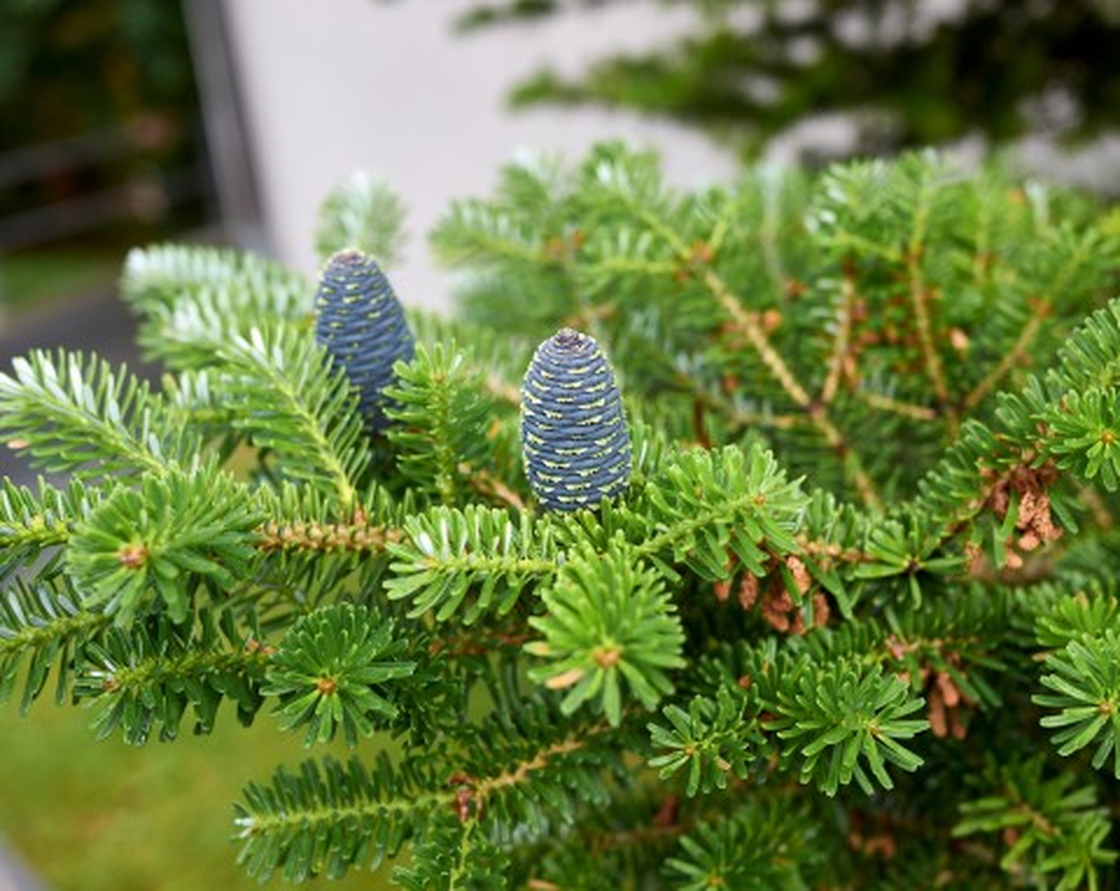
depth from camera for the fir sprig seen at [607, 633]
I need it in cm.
Around 43.0 centimetres.

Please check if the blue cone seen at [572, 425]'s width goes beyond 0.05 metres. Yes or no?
no

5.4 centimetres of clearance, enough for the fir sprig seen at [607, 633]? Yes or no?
yes

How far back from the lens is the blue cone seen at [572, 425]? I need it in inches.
Somewhere near 18.9 inches.

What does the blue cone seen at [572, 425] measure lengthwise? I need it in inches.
That's around 1.9 inches.

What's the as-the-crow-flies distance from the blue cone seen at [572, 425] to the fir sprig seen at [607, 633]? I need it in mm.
About 72 millimetres, straight-line.

